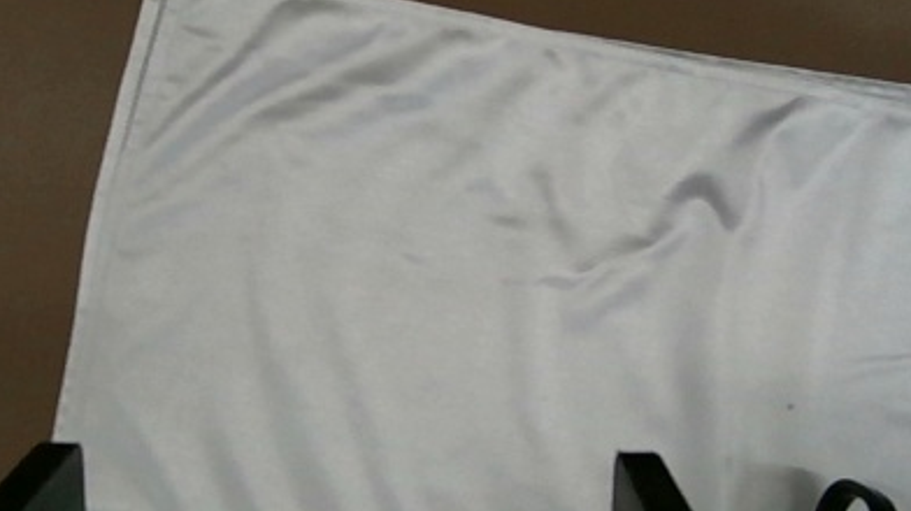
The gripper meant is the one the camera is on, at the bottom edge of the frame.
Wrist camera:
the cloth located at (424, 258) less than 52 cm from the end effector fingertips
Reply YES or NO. YES
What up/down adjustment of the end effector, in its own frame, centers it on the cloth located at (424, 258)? down: 3.6 cm
